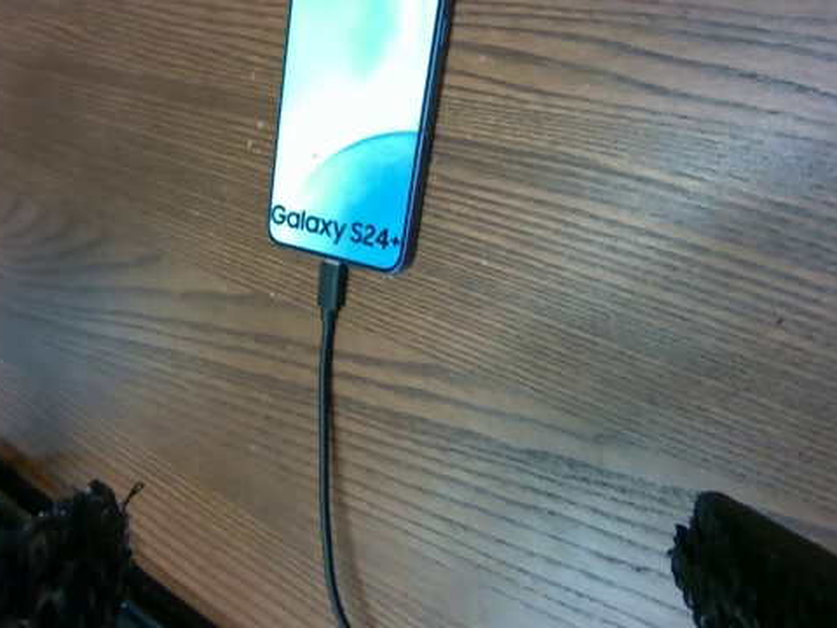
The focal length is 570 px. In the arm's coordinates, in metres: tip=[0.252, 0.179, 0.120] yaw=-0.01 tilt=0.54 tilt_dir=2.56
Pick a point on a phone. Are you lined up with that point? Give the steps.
Phone: pixel (365, 44)
Going straight down, the gripper lands at: (579, 360)
Error right in the image: about -0.087 m
Error up in the image: about 0.121 m
Image right, in the arm's axes = (cos(yaw), sin(yaw)) = (cos(-0.01), sin(-0.01)) = (1.000, -0.010)
Image up, in the arm's axes = (-sin(yaw), cos(yaw)) = (0.010, 1.000)
Move = error right * image right + error up * image up = -0.087 * (1.000, -0.010) + 0.121 * (0.010, 1.000) = (-0.086, 0.122) m
New position = tip + move = (0.252, 0.179) + (-0.086, 0.122) = (0.166, 0.301) m
Length of the move = sqrt((-0.086)^2 + 0.122^2) = 0.149 m
Lined up (within 0.02 m)? 0.149 >= 0.02, so no
